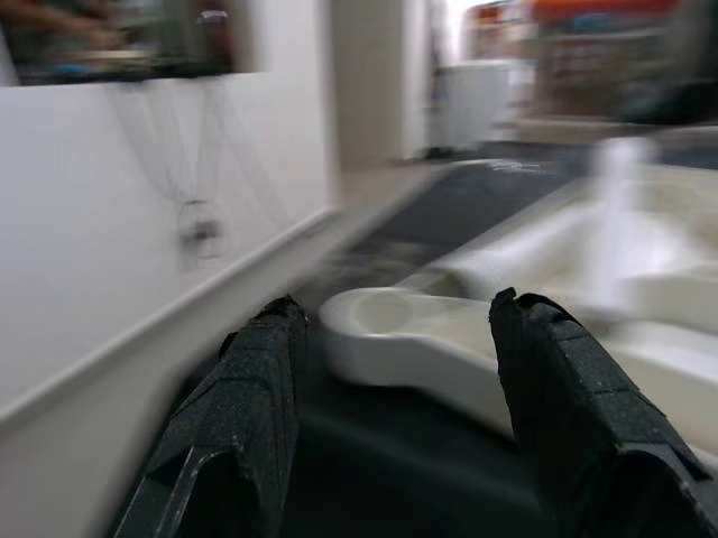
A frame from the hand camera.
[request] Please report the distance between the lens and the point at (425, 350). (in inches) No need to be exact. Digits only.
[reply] 9
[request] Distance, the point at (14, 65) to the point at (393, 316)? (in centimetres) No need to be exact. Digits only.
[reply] 117
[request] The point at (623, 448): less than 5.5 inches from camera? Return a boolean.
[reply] true
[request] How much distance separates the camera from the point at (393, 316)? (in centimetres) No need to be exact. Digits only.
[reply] 27
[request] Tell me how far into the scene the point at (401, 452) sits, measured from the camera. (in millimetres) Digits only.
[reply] 215
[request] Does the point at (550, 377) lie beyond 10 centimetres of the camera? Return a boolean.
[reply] false
